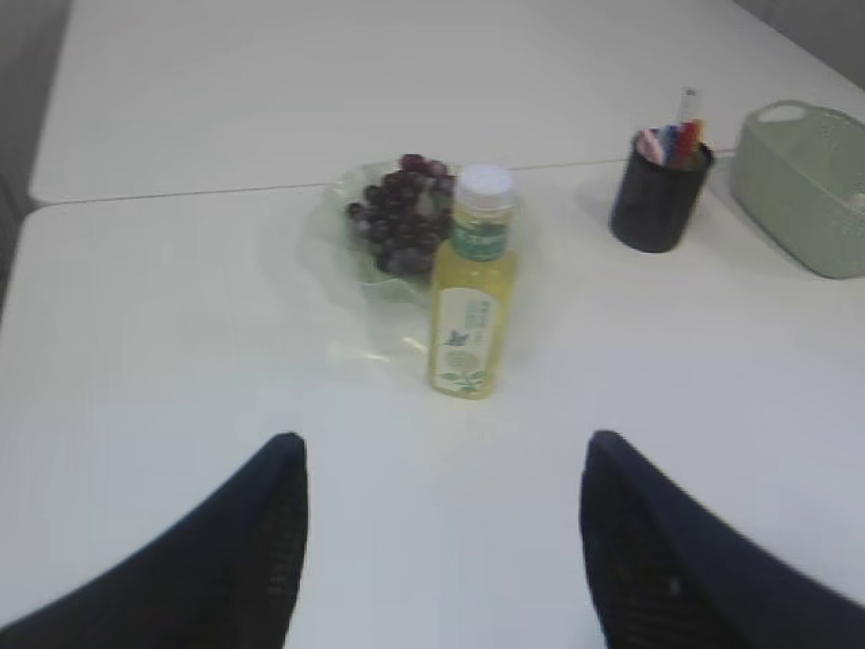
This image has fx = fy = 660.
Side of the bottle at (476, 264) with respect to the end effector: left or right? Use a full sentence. To bring the tool in line with the bottle at (476, 264), nudge it right.
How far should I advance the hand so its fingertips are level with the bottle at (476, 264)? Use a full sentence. The forward distance from the fingertips along the approach axis to the bottle at (476, 264) is 13.6 in.
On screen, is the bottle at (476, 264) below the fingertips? No.
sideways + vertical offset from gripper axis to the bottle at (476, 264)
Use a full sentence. The alignment correction needed for the bottle at (476, 264) in the gripper's own frame is 1.0 in right and 2.8 in down.
